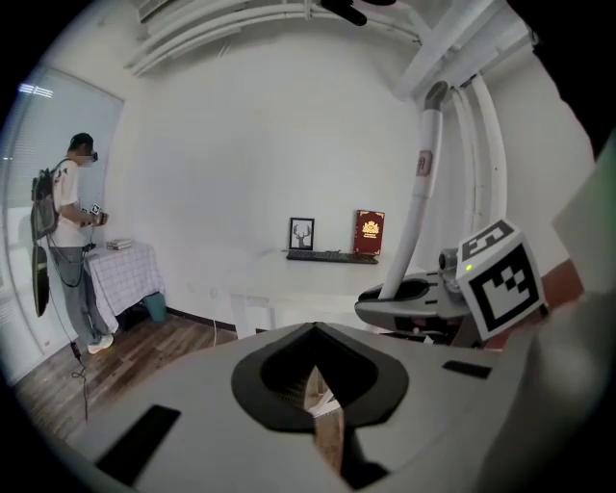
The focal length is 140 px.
Of the two, the surface at (372, 151) and the surface at (344, 277), which is closest to the camera? Reply in plain English. From the camera's viewpoint, the closer of the surface at (372, 151) and the surface at (344, 277) is the surface at (344, 277).
Could you check if the surface at (323, 248) is closer to the camera than 68 cm? Write 1 for yes and 0 for no. 0
How far back from the lens is the surface at (417, 220), in cm? Reply in plain English. The camera sees the surface at (417, 220) at a depth of 11.7 cm.
Depth-wise, which is further back, the surface at (384, 227) or the surface at (254, 277)? Reply in plain English. Checking the surface at (384, 227) against the surface at (254, 277), the farther from the camera turns out to be the surface at (384, 227).
What's the camera's distance to the surface at (358, 123), in cm? Reply in plain English. The distance between the lens and the surface at (358, 123) is 76.1 cm.
Give the 3D distance separating the surface at (372, 151) and the surface at (344, 277). (in cm) Reply in plain English. The actual distance between the surface at (372, 151) and the surface at (344, 277) is close to 84.4 cm.
Now find how far the surface at (384, 227) is from the surface at (358, 123). (in cm) Reply in plain English. The surface at (358, 123) and the surface at (384, 227) are 72.3 cm apart.
